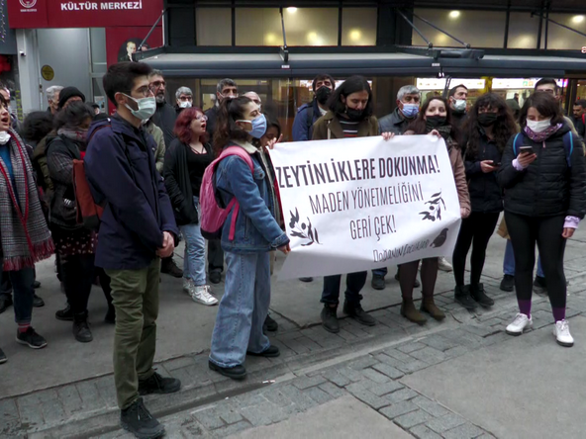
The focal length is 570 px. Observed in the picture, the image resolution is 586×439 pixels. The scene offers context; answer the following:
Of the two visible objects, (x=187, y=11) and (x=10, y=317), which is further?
(x=187, y=11)

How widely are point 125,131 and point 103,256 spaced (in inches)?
28.4

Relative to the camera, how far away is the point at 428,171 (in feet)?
16.5

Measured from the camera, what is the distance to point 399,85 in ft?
39.2

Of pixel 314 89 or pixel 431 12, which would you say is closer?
pixel 314 89

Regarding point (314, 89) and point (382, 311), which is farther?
point (314, 89)

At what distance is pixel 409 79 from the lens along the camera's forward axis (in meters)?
12.0

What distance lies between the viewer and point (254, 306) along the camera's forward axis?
4.17 metres

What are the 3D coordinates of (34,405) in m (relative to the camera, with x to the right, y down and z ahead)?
(-1.66, 1.20, 3.59)

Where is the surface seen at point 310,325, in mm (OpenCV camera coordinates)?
(151, 942, 5081)

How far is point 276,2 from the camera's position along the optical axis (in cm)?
1218

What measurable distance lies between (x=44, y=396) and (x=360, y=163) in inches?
113

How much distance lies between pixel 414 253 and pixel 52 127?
339 cm

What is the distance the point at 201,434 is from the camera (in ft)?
10.9

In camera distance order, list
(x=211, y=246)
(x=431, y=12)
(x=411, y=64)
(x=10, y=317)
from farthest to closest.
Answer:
(x=431, y=12) > (x=411, y=64) > (x=211, y=246) > (x=10, y=317)

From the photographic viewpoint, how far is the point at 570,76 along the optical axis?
15073mm

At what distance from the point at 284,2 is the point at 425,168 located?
8.50 m

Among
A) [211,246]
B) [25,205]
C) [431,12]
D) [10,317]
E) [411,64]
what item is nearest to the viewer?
[25,205]

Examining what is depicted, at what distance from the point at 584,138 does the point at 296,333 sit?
313 inches

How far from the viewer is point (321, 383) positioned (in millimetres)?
3997

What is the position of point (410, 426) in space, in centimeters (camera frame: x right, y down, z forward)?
(70, 123, 345)

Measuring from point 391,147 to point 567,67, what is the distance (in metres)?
9.30

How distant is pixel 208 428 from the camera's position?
3381 millimetres
